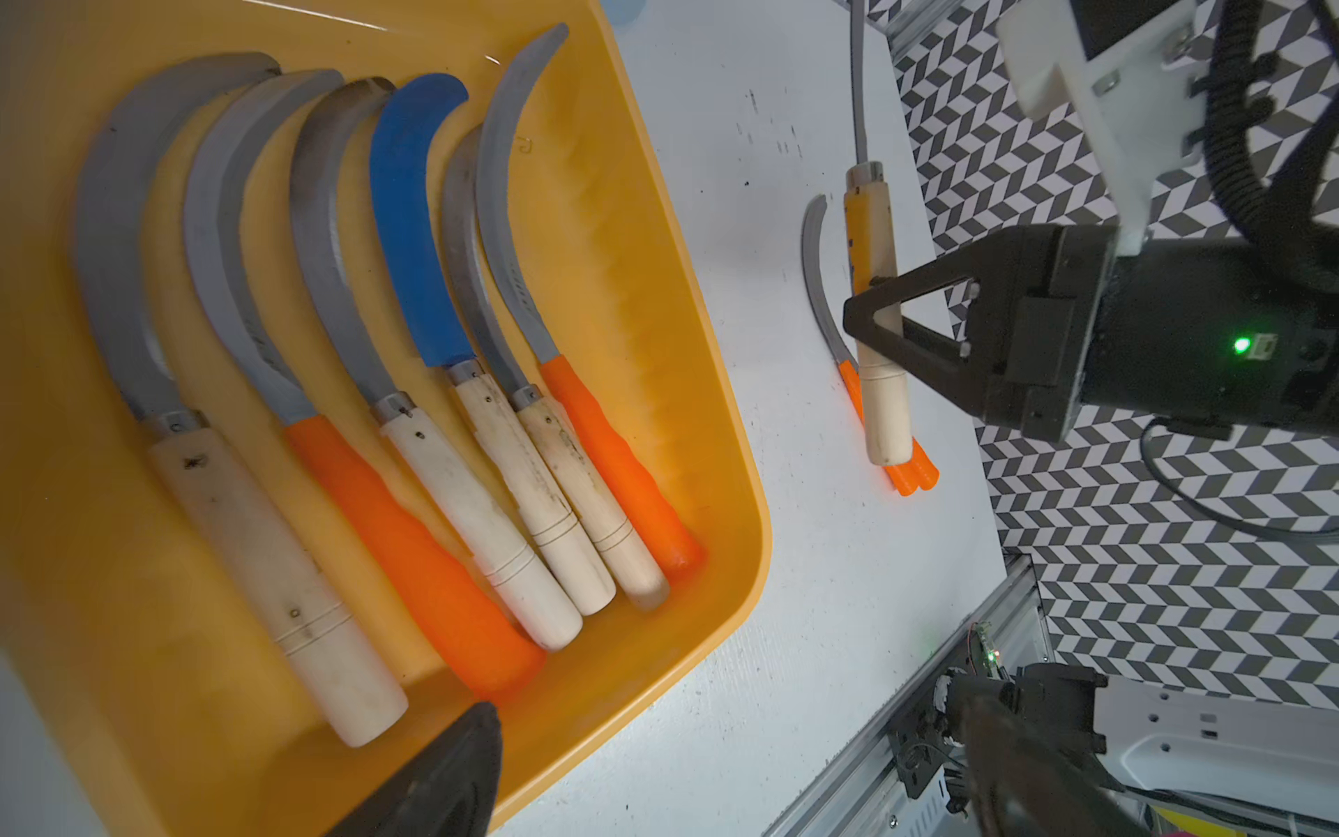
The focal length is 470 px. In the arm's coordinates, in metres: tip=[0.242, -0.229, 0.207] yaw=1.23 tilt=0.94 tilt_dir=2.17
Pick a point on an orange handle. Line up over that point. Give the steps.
Orange handle: at (467, 629)
Where the gripper would land: (478, 625)
Gap right in the image: about -0.004 m
Gap up in the image: about 0.000 m
Image right, in the arm's axes = (cos(yaw), sin(yaw)) = (cos(1.23), sin(1.23)) = (0.334, 0.942)
Image up, in the arm's axes = (-sin(yaw), cos(yaw)) = (-0.942, 0.334)
Move = gap right * image right + gap up * image up = -0.004 * (0.334, 0.942) + 0.000 * (-0.942, 0.334) = (-0.001, -0.004) m
New position = tip + move = (0.242, -0.229) + (-0.001, -0.004) = (0.241, -0.233) m
Distance to move = sqrt((-0.001)^2 + (-0.004)^2) = 0.004 m
Lined up before moving (within 0.02 m)? 0.004 < 0.02, so yes
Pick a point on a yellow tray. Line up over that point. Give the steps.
Yellow tray: at (202, 748)
Where the gripper would land: (478, 625)
Gap right in the image: about -0.085 m
Gap up in the image: about -0.031 m
Image right, in the arm's axes = (cos(yaw), sin(yaw)) = (cos(1.23), sin(1.23)) = (0.334, 0.942)
Image up, in the arm's axes = (-sin(yaw), cos(yaw)) = (-0.942, 0.334)
Move = gap right * image right + gap up * image up = -0.085 * (0.334, 0.942) + (-0.031) * (-0.942, 0.334) = (0.001, -0.090) m
New position = tip + move = (0.242, -0.229) + (0.001, -0.090) = (0.243, -0.319) m
Distance to move = sqrt(0.001^2 + (-0.090)^2) = 0.090 m
Lined up before moving (within 0.02 m)? 0.090 >= 0.02, so no
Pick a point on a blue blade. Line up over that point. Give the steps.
Blue blade: at (415, 111)
Where the gripper would land: (478, 625)
Gap right in the image: about -0.054 m
Gap up in the image: about 0.234 m
Image right, in the arm's axes = (cos(yaw), sin(yaw)) = (cos(1.23), sin(1.23)) = (0.334, 0.942)
Image up, in the arm's axes = (-sin(yaw), cos(yaw)) = (-0.942, 0.334)
Move = gap right * image right + gap up * image up = -0.054 * (0.334, 0.942) + 0.234 * (-0.942, 0.334) = (-0.238, 0.027) m
New position = tip + move = (0.242, -0.229) + (-0.238, 0.027) = (0.004, -0.202) m
Distance to move = sqrt((-0.238)^2 + 0.027^2) = 0.240 m
Lined up before moving (within 0.02 m)? 0.240 >= 0.02, so no
